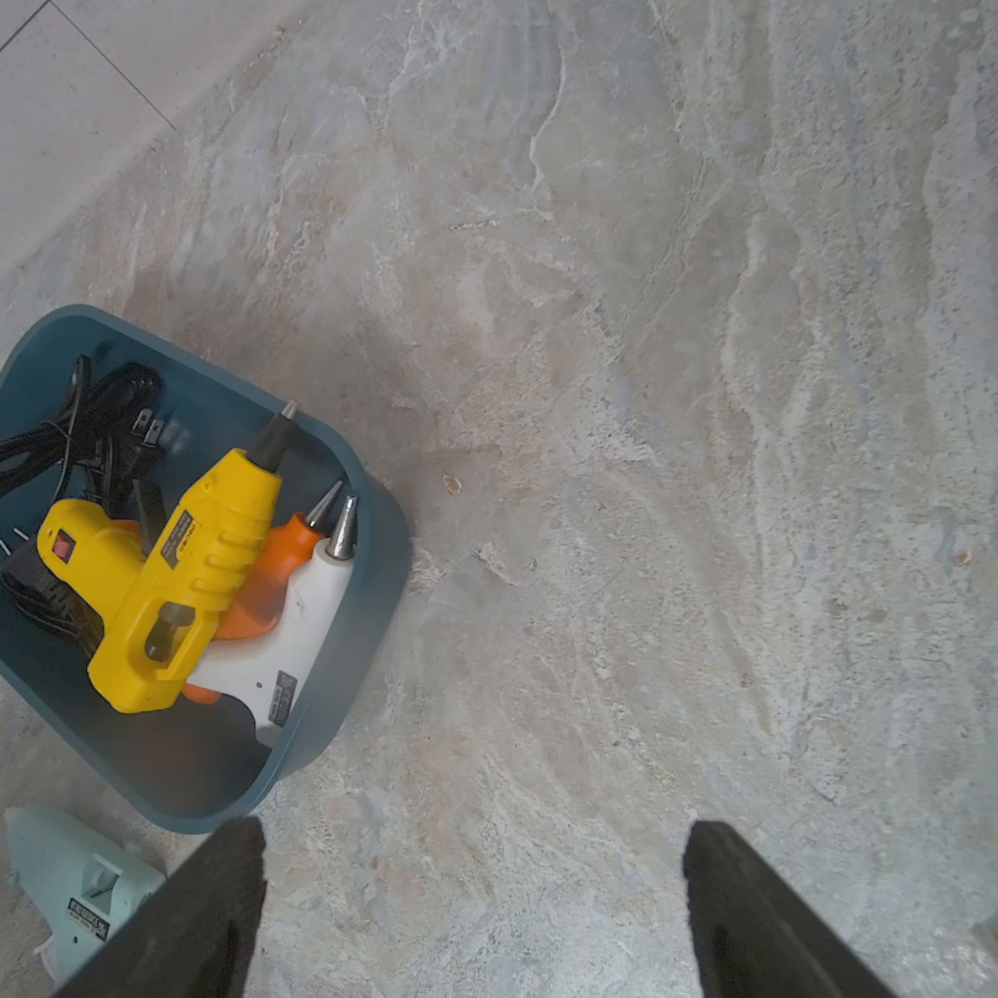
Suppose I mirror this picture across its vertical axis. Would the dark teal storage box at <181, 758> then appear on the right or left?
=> right
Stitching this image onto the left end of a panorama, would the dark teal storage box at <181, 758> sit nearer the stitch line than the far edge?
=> no
